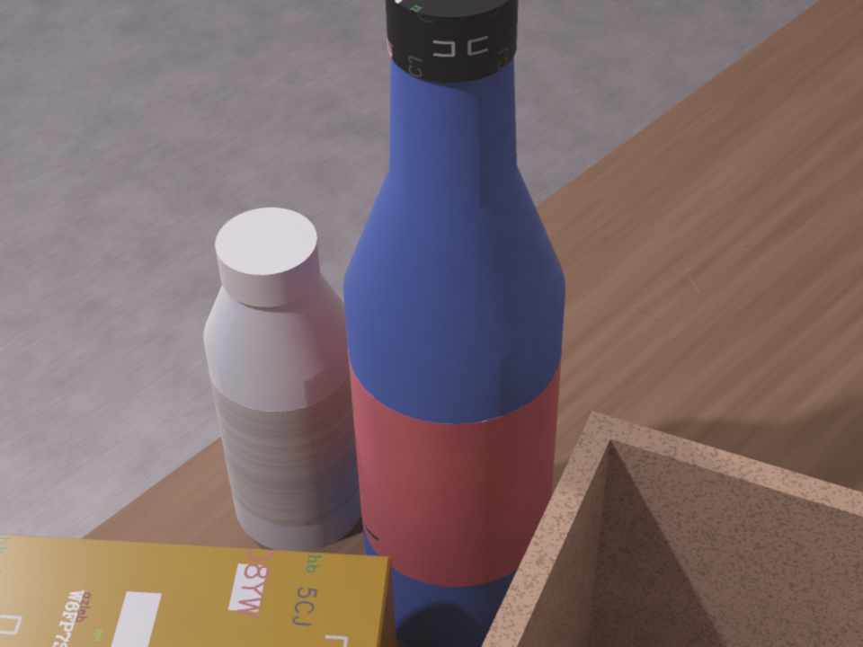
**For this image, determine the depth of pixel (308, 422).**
44.2 cm

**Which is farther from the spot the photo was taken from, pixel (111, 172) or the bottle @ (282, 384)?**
pixel (111, 172)

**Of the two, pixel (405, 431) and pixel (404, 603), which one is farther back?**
pixel (404, 603)

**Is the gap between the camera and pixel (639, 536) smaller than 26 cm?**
no

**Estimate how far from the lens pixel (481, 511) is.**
40.3 cm

